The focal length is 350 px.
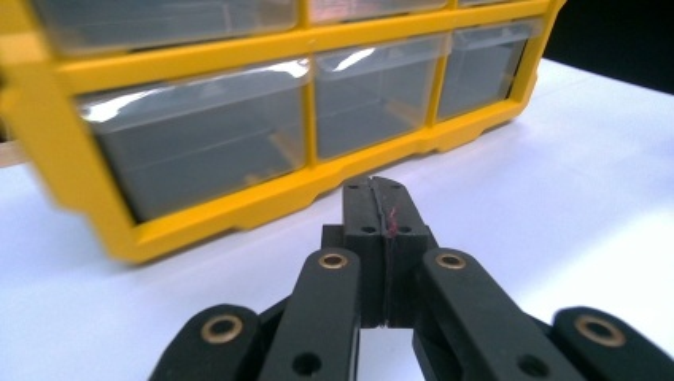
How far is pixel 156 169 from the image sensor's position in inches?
7.51

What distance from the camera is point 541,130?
14.28 inches

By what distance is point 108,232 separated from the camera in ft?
0.61

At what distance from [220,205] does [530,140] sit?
303 mm

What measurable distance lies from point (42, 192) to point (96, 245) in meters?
0.09

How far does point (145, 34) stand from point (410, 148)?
21.0 centimetres

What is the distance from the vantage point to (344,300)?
0.06m

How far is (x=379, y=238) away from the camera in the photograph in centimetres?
8.5

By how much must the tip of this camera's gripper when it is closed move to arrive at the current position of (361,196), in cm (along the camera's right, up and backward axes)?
(-0.2, 0.6, 0.0)

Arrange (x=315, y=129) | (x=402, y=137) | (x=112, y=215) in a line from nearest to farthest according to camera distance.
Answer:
1. (x=112, y=215)
2. (x=315, y=129)
3. (x=402, y=137)

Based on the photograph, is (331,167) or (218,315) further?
(331,167)

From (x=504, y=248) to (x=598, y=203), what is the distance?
0.343 ft

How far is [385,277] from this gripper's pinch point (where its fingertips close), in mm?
31

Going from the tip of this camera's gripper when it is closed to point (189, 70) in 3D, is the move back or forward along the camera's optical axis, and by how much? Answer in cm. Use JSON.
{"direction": "forward", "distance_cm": 5.6}

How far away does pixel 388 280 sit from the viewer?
0.09m

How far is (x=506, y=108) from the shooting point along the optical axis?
0.35 metres

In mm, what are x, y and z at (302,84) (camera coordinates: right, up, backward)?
(-21, 66, -215)

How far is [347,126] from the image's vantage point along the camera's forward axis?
25.7 cm

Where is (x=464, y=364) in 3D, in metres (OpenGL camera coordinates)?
(0.020, -0.028, -0.054)

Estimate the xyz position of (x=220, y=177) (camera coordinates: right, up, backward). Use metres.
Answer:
(-0.075, 0.009, -0.219)

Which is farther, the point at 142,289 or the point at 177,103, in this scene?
the point at 142,289

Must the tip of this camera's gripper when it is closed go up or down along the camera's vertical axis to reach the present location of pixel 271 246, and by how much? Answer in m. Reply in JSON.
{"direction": "down", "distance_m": 0.030}

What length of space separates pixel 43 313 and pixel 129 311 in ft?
0.15

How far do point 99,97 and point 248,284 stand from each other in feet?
0.40

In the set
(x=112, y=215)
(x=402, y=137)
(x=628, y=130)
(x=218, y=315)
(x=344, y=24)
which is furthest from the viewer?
(x=628, y=130)

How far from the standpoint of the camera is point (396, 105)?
27.6 centimetres

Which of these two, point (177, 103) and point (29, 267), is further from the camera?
point (29, 267)
